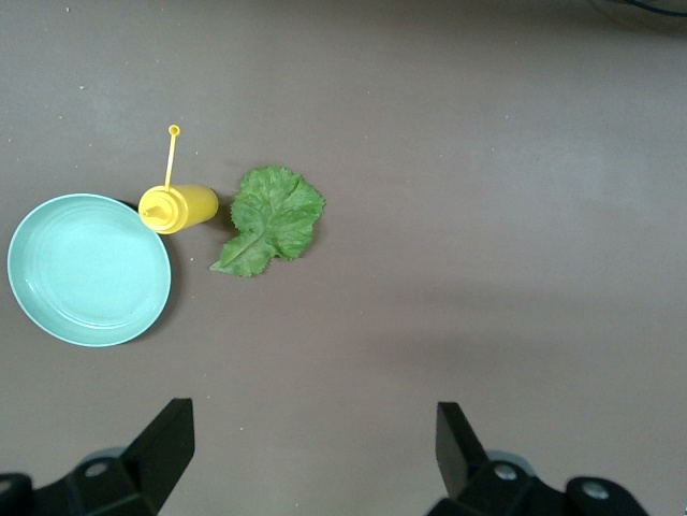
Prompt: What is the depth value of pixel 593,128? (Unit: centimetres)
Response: It's 55.7 centimetres away.

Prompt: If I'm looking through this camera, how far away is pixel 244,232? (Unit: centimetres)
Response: Maybe 53.7 centimetres.

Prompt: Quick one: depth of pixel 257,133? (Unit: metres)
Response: The camera is 0.534 metres from pixel 257,133.

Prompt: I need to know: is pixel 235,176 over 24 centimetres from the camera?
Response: yep

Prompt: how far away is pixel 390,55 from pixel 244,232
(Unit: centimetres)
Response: Estimated: 29.4 centimetres.

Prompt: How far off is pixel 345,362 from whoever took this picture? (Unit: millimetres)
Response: Around 589 millimetres.

